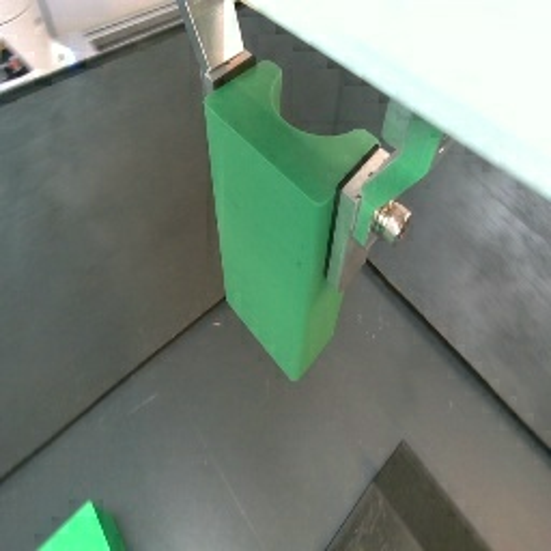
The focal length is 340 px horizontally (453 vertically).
Work out which of point (326,199) and point (177,476) is closer to the camera. Use a full sentence. From the camera's viewpoint, the closer of point (326,199) and point (177,476) is point (326,199).
Depth to point (132,166), please. Use a full sentence. The distance from the camera to point (132,166) is 32.3 centimeters.
How much is the distance from point (41,287) to point (37,252)? Use a full sentence. From point (41,287) to point (37,252) it is 2.3 centimeters.
I'd like the distance from the camera to point (317,425). Use a full sentence. The camera's distance to point (317,425) comes out to 32.8 centimeters.
does the camera sit more than 20 centimeters from point (218,291)
Answer yes or no. Yes
is the camera less than 60 centimeters away from point (37,252)
Answer yes or no. Yes
what is distance of point (41,287) to the camera
Use a full sentence. The distance between the lens and point (41,287) is 29.2 centimeters.
